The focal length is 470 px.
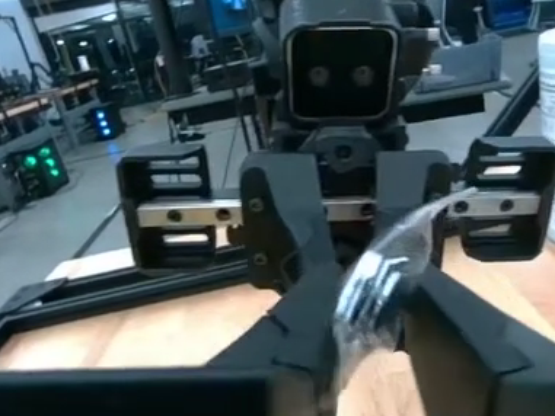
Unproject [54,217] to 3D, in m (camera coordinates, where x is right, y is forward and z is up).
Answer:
(-1.710, 3.843, -0.069)

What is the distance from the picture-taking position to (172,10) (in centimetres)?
105.7

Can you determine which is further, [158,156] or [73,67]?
[73,67]

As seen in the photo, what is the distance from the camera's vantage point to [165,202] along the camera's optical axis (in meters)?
0.204

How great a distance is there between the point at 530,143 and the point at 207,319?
37.6cm

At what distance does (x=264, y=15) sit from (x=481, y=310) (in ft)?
0.704

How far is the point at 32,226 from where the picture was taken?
3.738 meters

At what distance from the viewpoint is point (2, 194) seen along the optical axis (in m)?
4.183

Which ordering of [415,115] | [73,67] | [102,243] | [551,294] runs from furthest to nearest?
[73,67], [102,243], [415,115], [551,294]

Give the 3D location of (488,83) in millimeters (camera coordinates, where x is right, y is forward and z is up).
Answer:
(435, 921, 256)

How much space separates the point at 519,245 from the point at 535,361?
16.3 centimetres

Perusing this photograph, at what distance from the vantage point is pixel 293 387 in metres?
0.043

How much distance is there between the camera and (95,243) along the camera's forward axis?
3140mm

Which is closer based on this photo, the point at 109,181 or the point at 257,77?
the point at 257,77

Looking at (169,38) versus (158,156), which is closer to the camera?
(158,156)

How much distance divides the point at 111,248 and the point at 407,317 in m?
3.109

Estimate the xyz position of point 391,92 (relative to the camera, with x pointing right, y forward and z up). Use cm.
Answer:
(5.0, 20.3, 5.1)

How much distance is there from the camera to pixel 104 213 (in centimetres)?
365.3

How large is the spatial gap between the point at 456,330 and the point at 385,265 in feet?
0.096

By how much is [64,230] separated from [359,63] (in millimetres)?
3642

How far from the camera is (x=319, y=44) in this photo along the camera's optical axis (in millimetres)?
187

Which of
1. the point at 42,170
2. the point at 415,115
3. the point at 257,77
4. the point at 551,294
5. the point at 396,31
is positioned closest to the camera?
the point at 396,31

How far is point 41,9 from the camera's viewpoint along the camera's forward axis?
17.062ft
